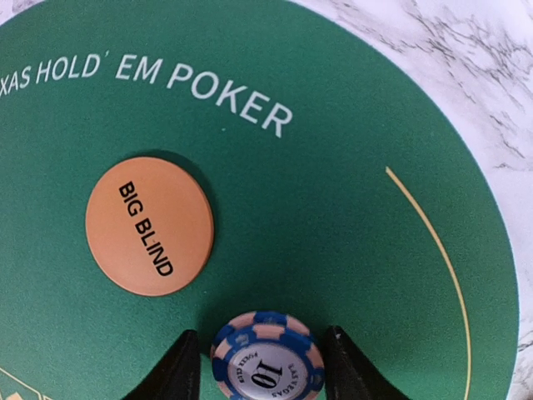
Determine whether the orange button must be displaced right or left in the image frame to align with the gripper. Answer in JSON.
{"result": "right"}
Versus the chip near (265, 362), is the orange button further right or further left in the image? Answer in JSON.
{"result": "left"}
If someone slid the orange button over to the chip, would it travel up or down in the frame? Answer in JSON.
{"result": "down"}
